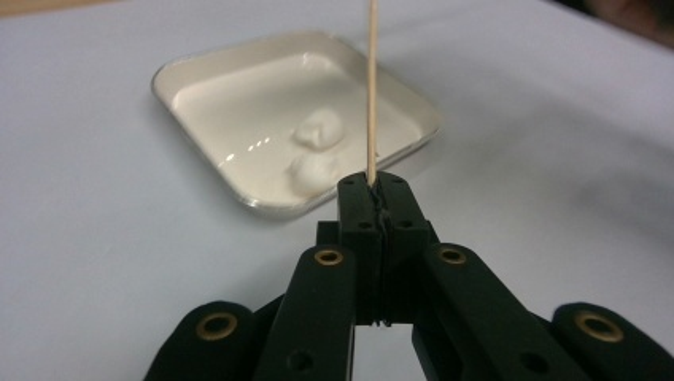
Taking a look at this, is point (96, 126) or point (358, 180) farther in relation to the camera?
point (96, 126)

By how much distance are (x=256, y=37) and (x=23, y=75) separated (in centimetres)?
17.1

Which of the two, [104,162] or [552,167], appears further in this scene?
[552,167]

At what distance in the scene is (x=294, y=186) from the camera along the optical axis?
7.81 inches

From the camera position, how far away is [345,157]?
0.718 ft

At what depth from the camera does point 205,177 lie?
198mm

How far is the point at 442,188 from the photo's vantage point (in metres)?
0.214

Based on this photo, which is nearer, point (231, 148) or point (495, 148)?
point (231, 148)

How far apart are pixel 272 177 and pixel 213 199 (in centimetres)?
3.5

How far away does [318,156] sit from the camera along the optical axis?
0.657ft

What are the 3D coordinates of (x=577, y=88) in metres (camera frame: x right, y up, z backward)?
(0.223, 0.095, -0.317)

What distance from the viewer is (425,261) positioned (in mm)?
72

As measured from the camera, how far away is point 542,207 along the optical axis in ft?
0.703

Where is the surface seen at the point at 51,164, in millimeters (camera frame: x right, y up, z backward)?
(-159, 15, -191)

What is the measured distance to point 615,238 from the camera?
20.5cm

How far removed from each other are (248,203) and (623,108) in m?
0.336

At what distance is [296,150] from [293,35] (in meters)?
0.119
